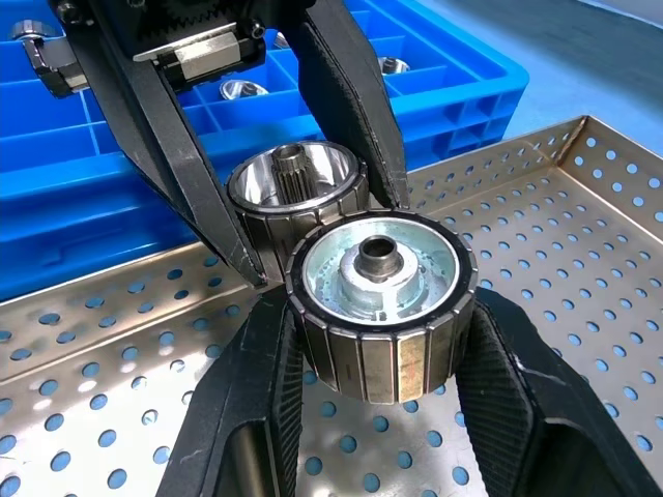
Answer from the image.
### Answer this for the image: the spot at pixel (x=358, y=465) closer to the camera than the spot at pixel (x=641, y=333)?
Yes.

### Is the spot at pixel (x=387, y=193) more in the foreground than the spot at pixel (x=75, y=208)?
Yes.

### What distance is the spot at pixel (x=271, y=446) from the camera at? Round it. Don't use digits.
Six centimetres.

